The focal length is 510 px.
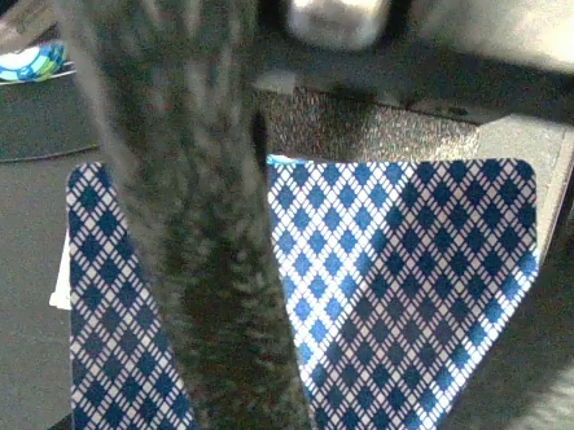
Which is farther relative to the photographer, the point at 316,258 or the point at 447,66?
the point at 316,258

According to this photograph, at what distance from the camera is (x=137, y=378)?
0.066 metres

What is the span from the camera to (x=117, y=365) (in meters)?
0.066

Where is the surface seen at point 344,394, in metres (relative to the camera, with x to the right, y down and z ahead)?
(0.007, 0.024, 0.066)

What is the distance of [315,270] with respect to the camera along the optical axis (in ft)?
0.223

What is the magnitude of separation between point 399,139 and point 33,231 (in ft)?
0.773

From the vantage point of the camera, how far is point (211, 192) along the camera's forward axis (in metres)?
0.035

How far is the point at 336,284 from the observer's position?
0.221ft

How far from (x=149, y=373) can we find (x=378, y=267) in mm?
33

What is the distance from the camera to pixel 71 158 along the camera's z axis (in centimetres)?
28.6

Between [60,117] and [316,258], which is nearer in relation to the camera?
[316,258]

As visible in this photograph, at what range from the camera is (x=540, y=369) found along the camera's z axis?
4.4 centimetres

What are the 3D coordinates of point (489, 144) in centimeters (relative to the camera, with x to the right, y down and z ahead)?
(10.8, -3.8, 26.9)

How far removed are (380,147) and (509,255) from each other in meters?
0.053

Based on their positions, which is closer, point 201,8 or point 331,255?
point 201,8

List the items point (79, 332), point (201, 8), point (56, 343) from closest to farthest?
1. point (201, 8)
2. point (79, 332)
3. point (56, 343)

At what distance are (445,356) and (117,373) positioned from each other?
0.141 feet

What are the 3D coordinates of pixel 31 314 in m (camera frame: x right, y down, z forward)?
(-0.138, 0.054, 0.275)

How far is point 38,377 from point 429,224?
0.876 feet

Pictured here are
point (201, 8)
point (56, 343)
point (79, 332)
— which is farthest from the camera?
point (56, 343)

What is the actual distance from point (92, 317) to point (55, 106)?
25.7 centimetres

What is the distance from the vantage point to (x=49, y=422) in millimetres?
267

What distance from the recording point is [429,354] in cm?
6.6
